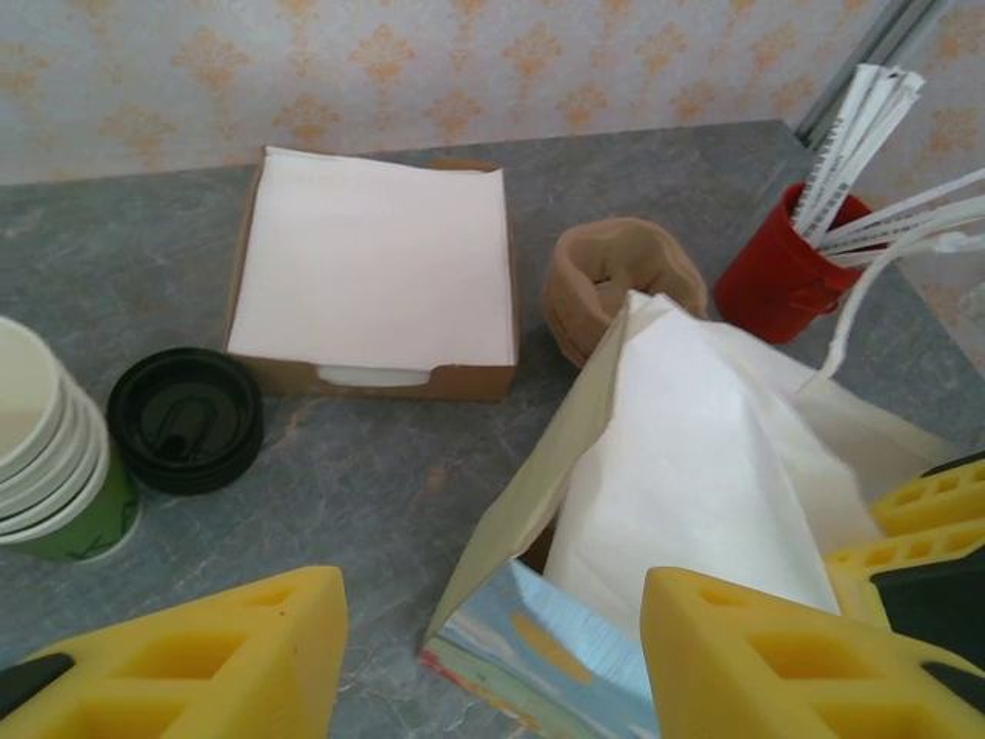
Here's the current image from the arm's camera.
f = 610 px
Q1. Follow the gripper's pointing line: does it get within 5 cm of the white paper sheet @ (377,265)?
A1. no

Q2. How far away along the pointing direction is the white paper sheet @ (377,265) from the gripper fingertips? No need to be exact.
A2. 38 cm

